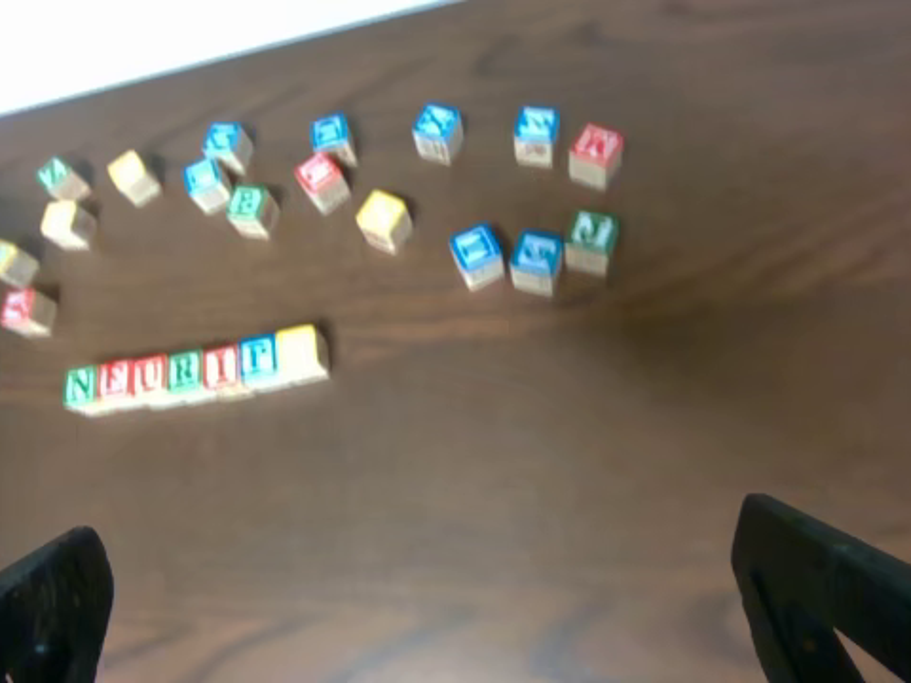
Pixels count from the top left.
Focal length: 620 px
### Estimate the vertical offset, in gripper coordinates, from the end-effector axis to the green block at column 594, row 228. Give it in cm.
For the arm to point straight at the green block at column 594, row 228, its up/down shift in the gripper frame is 3.8 cm down.

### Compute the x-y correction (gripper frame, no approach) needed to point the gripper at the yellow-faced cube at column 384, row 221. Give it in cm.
To line the gripper up with the yellow-faced cube at column 384, row 221 in its own frame, it should move 1.7 cm left and 4.3 cm down.

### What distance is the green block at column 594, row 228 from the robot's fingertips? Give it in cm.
The fingertips are 38.0 cm from the green block at column 594, row 228.

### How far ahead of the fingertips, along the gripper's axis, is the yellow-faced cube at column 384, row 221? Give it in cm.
About 39.6 cm.

